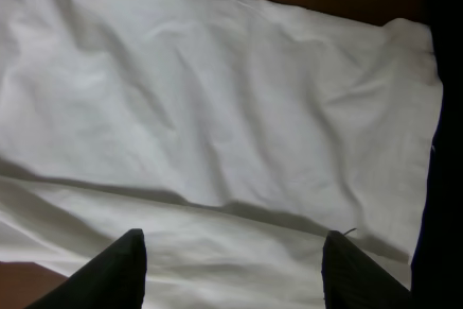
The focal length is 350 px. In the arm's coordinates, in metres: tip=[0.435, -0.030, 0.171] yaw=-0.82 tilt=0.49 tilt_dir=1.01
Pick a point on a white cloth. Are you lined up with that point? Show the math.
White cloth: at (209, 118)
Spot straight below the gripper: (267, 185)
Gap right in the picture ≈ -0.047 m
Gap up in the picture ≈ 0.054 m
Picture right, in the arm's axes = (cos(yaw), sin(yaw)) = (cos(-0.82), sin(-0.82)) = (0.682, -0.731)
Picture up, in the arm's axes = (-sin(yaw), cos(yaw)) = (0.731, 0.682)
Move = gap right * picture right + gap up * picture up = -0.047 * (0.682, -0.731) + 0.054 * (0.731, 0.682) = (0.007, 0.071) m
Goal = tip + move = (0.435, -0.030) + (0.007, 0.071) = (0.442, 0.041) m
Length of the move = sqrt(0.007^2 + 0.071^2) = 0.071 m
Lined up (within 0.02 m)? 0.071 >= 0.02, so no
